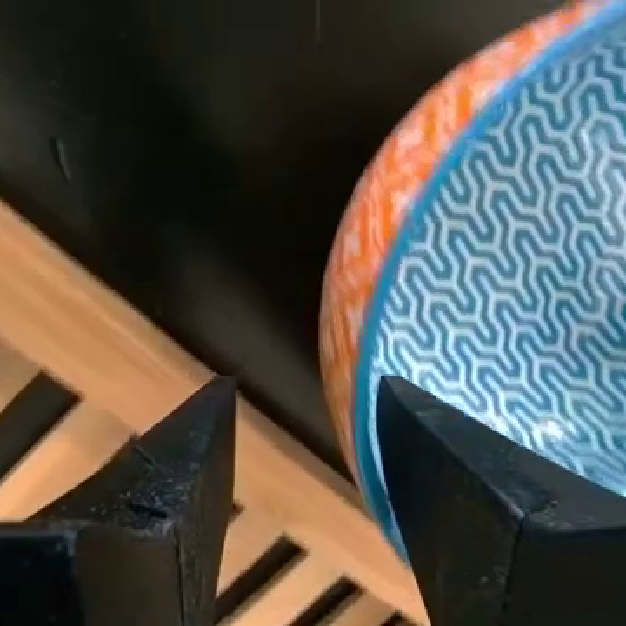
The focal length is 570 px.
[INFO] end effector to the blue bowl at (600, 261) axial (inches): 1.3
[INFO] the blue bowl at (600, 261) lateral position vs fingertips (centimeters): right: 6.9
